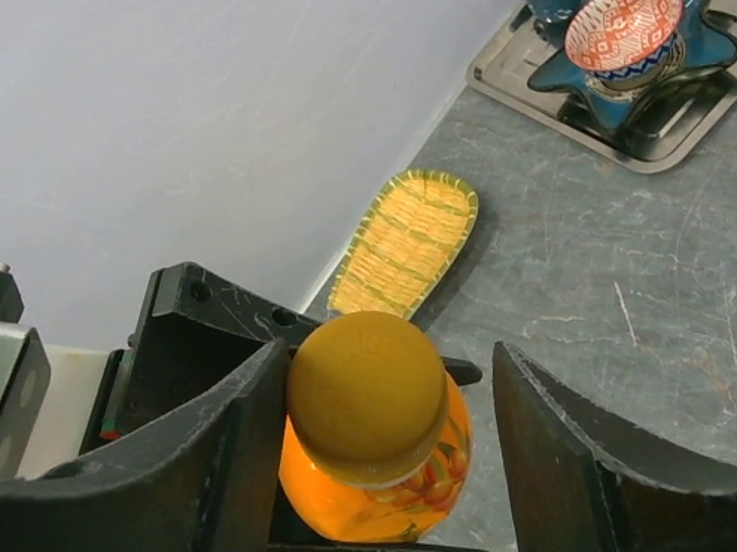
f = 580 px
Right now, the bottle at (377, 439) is 1.0 in from the gripper tips.
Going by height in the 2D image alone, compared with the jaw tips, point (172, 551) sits lower.
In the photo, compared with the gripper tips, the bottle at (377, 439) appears lower.
